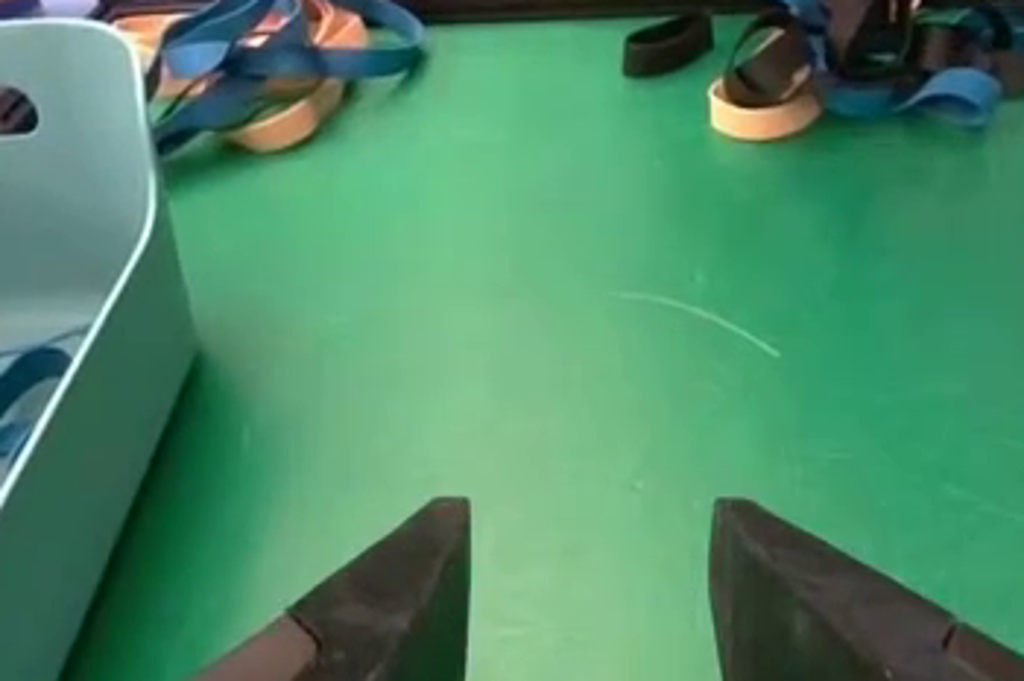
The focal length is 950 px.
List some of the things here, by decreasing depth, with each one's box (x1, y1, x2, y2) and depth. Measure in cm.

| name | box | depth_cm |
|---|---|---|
| black strap | [623, 12, 714, 79] | 49.1 |
| black strap | [723, 9, 813, 108] | 44.4 |
| beige strap | [708, 70, 822, 143] | 44.0 |

